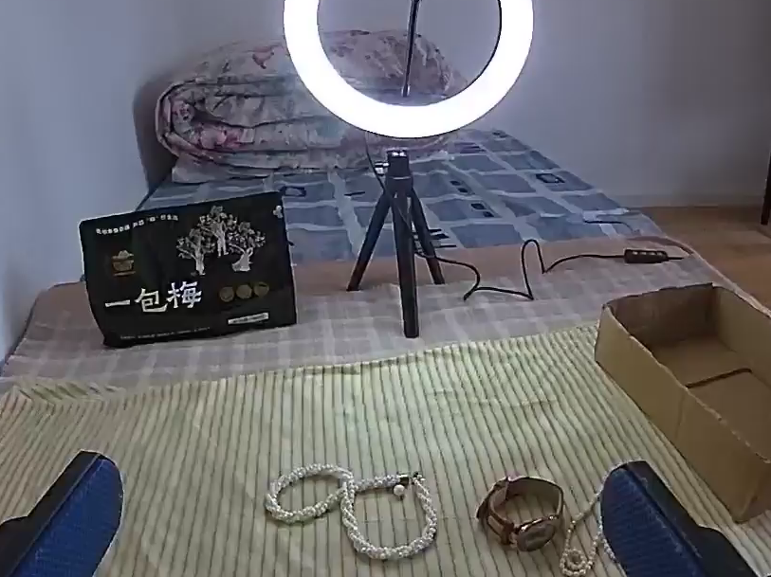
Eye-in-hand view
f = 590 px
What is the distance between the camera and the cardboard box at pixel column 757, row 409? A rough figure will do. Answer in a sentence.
The camera is separated from the cardboard box at pixel column 757, row 409 by 45 cm.
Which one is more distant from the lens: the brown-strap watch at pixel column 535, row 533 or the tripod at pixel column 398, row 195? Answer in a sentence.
Between the tripod at pixel column 398, row 195 and the brown-strap watch at pixel column 535, row 533, the one that lies farther from the camera is the tripod.
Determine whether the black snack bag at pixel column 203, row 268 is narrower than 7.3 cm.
No.
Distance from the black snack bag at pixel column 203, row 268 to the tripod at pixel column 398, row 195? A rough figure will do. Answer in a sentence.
Measured in 3D, the distance from the tripod at pixel column 398, row 195 to the black snack bag at pixel column 203, row 268 is 23 cm.
